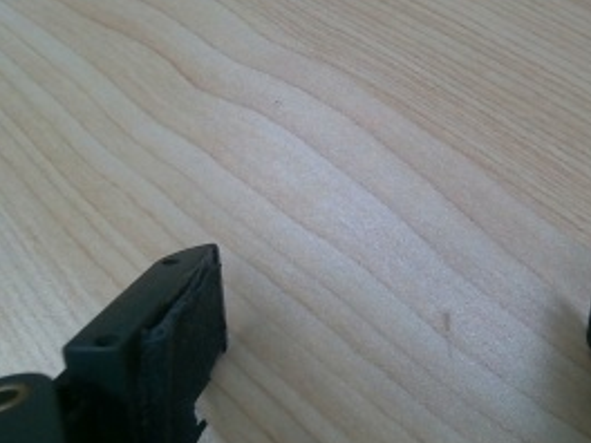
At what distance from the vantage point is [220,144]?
0.133m

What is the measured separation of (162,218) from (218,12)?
0.254 ft

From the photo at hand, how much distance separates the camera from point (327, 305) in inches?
4.19

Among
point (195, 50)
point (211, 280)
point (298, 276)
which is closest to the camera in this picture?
point (211, 280)

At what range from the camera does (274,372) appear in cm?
10.0

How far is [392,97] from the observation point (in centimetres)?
13.6

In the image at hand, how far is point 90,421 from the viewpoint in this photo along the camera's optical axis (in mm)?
63

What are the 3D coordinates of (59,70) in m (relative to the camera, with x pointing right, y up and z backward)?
(-0.069, 0.044, -0.155)

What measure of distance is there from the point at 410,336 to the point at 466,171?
4.7 centimetres

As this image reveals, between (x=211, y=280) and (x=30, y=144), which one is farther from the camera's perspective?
(x=30, y=144)

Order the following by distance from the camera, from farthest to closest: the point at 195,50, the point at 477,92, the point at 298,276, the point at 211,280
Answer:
the point at 195,50 → the point at 477,92 → the point at 298,276 → the point at 211,280

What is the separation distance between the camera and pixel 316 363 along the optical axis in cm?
10.0

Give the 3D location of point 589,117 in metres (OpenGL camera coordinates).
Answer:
(0.081, 0.029, -0.124)

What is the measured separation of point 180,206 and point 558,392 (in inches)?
3.74

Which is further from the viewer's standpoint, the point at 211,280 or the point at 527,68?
the point at 527,68

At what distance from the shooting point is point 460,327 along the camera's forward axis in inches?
3.93

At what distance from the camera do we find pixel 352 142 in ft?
0.423

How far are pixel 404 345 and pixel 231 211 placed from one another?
2.06 inches

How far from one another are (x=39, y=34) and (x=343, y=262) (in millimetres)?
124

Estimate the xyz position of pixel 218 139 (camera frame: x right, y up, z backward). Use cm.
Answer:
(-2.0, 2.2, -13.4)

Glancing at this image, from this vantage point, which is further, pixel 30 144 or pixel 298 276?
pixel 30 144

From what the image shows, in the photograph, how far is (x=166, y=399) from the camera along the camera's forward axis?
6.7 cm

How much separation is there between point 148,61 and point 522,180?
0.370 feet
